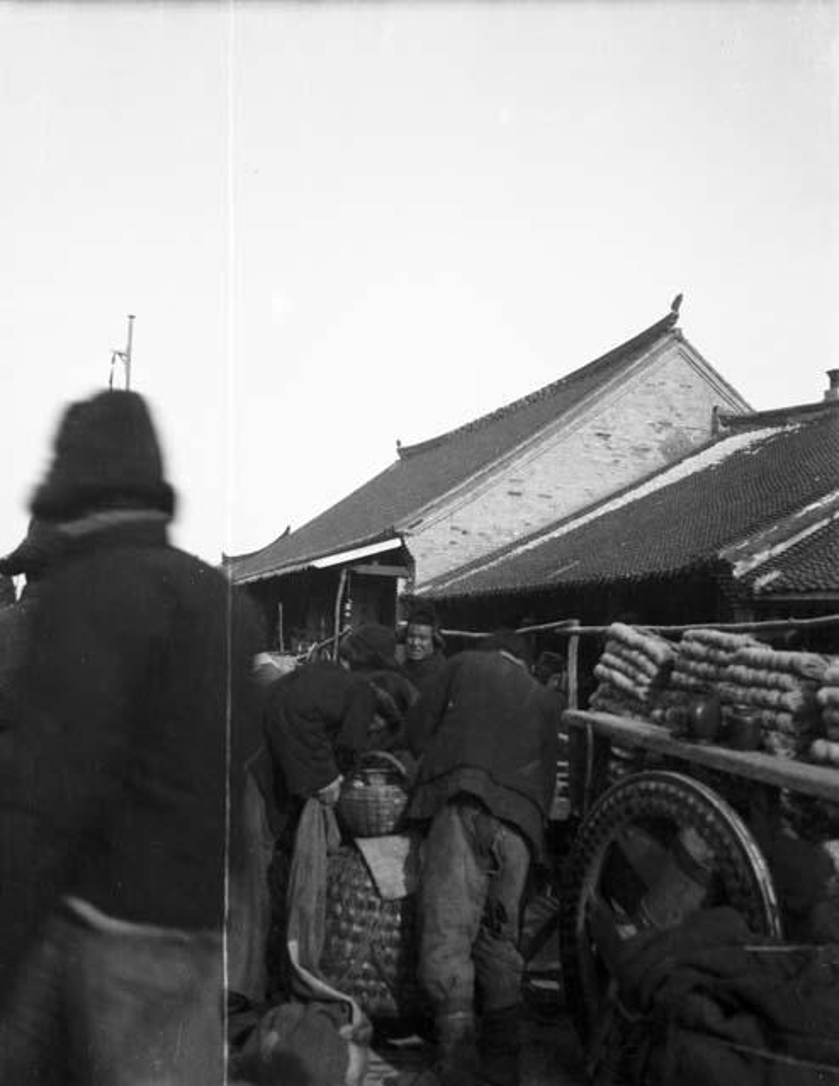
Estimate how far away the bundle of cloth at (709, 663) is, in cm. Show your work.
Opposite edges: (677, 642), (758, 642)
Actual size ≈ 37.2 cm
Size in the image = 758 - 677 = 81 px
Focal length ≈ 980 px
Distance = focal length * actual size / size in the image = 980 * 37.2 / 81 = 450.1 cm
